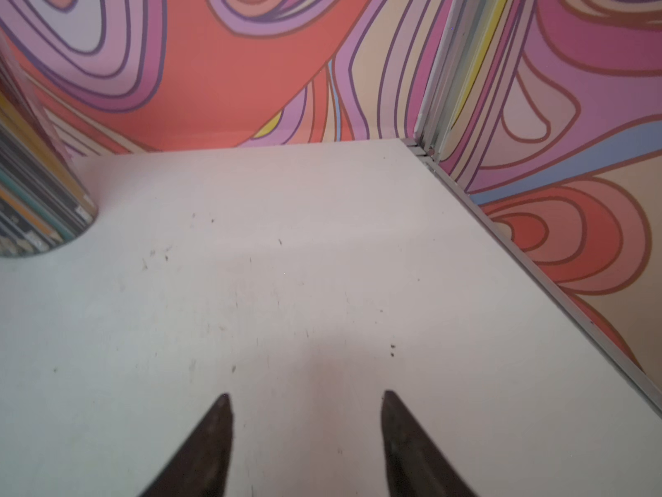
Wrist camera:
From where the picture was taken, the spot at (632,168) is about 24 cm away.
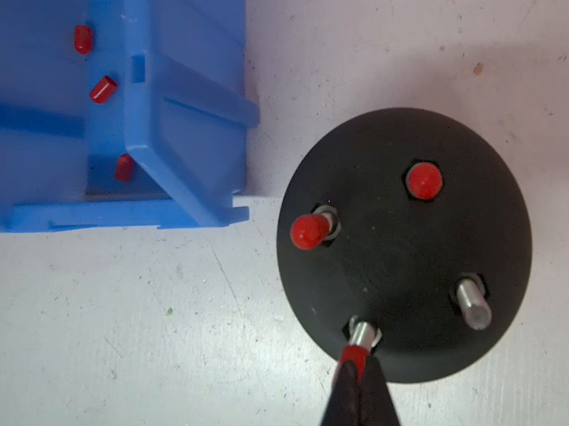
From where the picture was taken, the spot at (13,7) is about 27 cm away.
